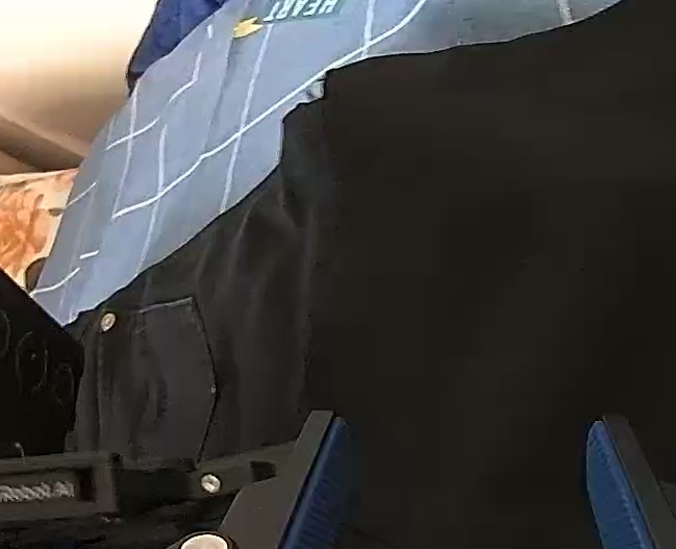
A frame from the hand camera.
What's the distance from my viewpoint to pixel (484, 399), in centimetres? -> 17.2
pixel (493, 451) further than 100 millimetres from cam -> Yes.
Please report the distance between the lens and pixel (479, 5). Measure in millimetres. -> 264
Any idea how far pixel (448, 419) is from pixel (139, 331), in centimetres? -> 25.8
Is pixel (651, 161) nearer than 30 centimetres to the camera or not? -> Yes.
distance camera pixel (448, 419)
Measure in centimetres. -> 17.9
